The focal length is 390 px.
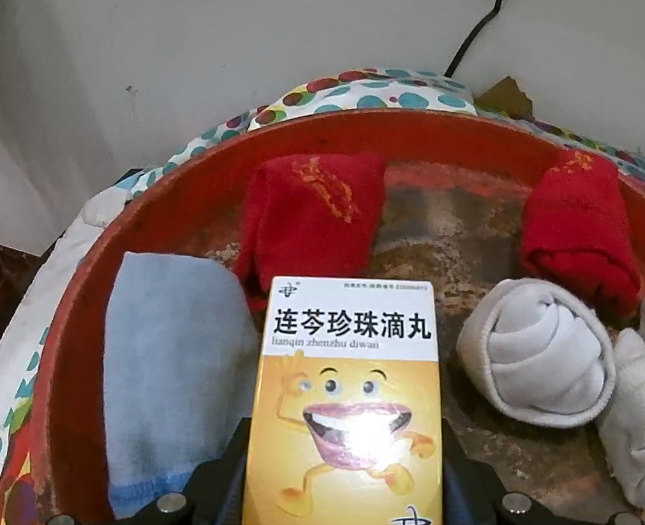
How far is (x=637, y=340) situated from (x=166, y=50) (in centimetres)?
57.0

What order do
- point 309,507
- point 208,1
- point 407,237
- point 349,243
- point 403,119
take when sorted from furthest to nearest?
point 208,1 > point 403,119 > point 407,237 > point 349,243 > point 309,507

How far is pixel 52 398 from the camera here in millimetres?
100

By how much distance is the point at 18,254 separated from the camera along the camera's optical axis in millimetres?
1087

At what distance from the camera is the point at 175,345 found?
11.3 centimetres

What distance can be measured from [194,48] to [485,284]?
459 mm

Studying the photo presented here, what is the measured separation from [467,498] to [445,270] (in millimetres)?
129

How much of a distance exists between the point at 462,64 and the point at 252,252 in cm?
33.0

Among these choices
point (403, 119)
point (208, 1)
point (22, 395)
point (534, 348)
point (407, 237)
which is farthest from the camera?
point (208, 1)

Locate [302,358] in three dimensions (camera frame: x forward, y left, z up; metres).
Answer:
(0.105, 0.006, -0.026)

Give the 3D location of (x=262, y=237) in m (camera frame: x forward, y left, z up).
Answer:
(0.144, 0.022, 0.010)

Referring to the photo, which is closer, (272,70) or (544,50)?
(544,50)

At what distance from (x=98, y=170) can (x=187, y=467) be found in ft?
2.391

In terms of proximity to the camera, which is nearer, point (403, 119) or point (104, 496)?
point (104, 496)

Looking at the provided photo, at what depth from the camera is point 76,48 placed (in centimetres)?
47.6

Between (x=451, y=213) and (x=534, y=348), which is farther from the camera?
(x=451, y=213)

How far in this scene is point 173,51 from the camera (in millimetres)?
447

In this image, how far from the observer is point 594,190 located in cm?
16.4

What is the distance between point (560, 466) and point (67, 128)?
832mm

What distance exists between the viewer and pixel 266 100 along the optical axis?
1.507 feet

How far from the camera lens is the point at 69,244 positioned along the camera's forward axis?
46.6cm

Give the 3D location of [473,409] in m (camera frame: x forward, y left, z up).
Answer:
(0.133, -0.057, -0.054)

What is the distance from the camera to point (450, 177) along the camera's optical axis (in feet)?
0.821
